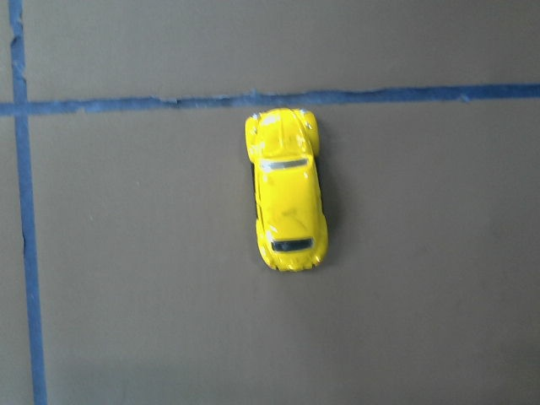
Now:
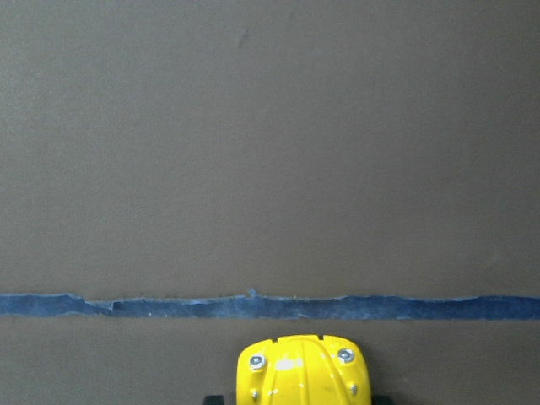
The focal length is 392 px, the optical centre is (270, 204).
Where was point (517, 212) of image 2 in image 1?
[407, 37]
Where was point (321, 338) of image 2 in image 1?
[291, 109]
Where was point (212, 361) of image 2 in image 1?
[232, 131]
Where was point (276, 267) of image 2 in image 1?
[266, 76]
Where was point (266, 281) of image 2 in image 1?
[261, 84]
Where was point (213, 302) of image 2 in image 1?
[232, 97]
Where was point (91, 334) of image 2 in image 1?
[165, 118]
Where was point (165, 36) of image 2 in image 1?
out of view
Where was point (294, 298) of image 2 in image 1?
[277, 93]
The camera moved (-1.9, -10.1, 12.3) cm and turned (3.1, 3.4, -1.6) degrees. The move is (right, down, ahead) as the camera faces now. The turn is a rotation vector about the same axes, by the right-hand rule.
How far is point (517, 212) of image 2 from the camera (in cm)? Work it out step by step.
In image 1: (407, 37)
Lens distortion: small
Without the rotation = (407, 37) rotated by (-3.1, -3.4, 1.6) degrees = (383, 68)
Disparity in y = 68 - 212 = -144 px
Pixels from centre = 68 - 204 = -136 px
Depth = (focal length * move down - pixels from centre * move ahead) / disparity = (392 * (-10.1) - (-136) * 12.3) / (-144) = (-3959.2 - (-1672.8)) / (-144) = -2286.4 / (-144) = 15.9 cm
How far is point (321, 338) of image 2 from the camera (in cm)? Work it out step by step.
In image 1: (291, 109)
Lens distortion: small
Without the rotation = (291, 109) rotated by (-3.1, -3.4, 1.6) degrees = (270, 132)
Disparity in y = 132 - 338 = -206 px
Pixels from centre = 132 - 204 = -72 px
Depth = (focal length * move down - pixels from centre * move ahead) / disparity = (392 * (-10.1) - (-72) * 12.3) / (-206) = (-3959.2 - (-885.6)) / (-206) = -3073.6 / (-206) = 14.9 cm
